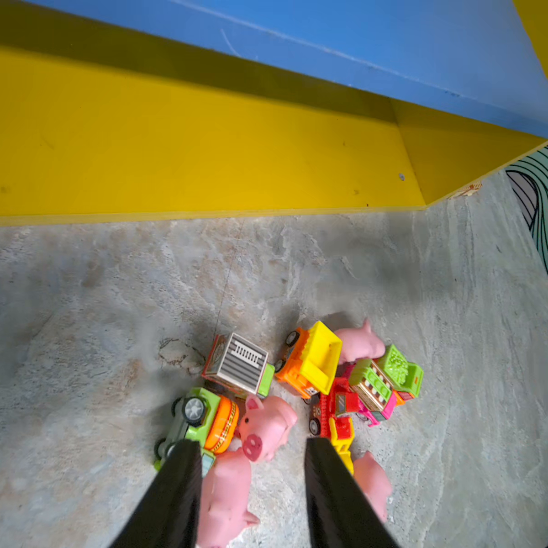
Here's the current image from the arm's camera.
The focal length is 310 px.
- Taking the small pig located at [226, 516] as the starting point, is the pink pig located at [269, 419] up or down in the frame?
= up
- Could you check whether the small pig located at [226, 516] is right or left of the gripper in this image?
= left
